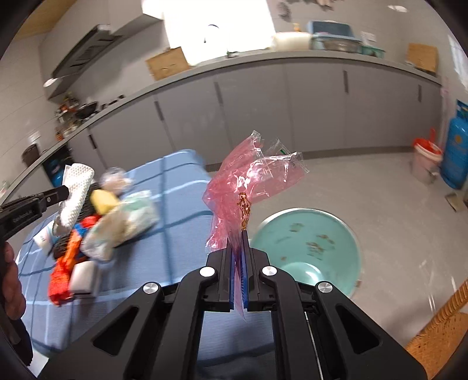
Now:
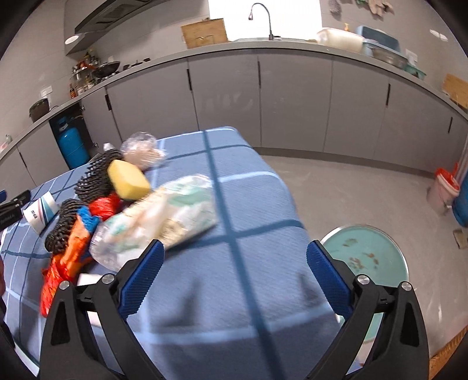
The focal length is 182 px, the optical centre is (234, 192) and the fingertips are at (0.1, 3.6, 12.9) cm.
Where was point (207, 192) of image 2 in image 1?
[147, 200]
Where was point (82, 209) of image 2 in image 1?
[76, 225]
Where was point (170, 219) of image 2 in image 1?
[125, 220]
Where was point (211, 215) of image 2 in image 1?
[152, 215]
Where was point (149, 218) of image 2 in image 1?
[113, 221]
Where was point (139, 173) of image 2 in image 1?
[112, 197]
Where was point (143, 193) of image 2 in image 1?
[112, 208]
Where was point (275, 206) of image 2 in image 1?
[197, 203]
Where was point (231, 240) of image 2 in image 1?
[164, 230]
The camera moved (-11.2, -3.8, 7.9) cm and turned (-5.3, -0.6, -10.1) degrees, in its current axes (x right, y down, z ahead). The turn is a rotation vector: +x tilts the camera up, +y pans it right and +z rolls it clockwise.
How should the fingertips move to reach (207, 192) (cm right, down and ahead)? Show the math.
In image 1: (147, 200)
Lens distortion: too large to triangulate
Estimated depth ≈ 20.0 cm
Right of the camera = (x - centre x) * depth / focal length = (207 - 234) * 20.0 / 182 = -3.0 cm
Down from the camera = (y - centre y) * depth / focal length = (192 - 192) * 20.0 / 182 = 0.0 cm
From the fingertips = (right, down, depth) - fingertips = (-3.0, 0.0, 20.0) - (0.1, 3.6, 12.9) = (-3.1, -3.6, 7.1) cm
Between the fingers? no
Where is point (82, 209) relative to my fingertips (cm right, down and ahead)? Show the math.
In image 1: (76, 225)
Lens distortion: too large to triangulate
Estimated depth ≈ 18.2 cm
Right of the camera ≈ -20.8 cm
Down from the camera ≈ 2.4 cm
From the fingertips = (right, down, depth) - fingertips = (-20.8, 2.4, 18.2) - (0.1, 3.6, 12.9) = (-20.9, -1.2, 5.3) cm
Between the fingers? no
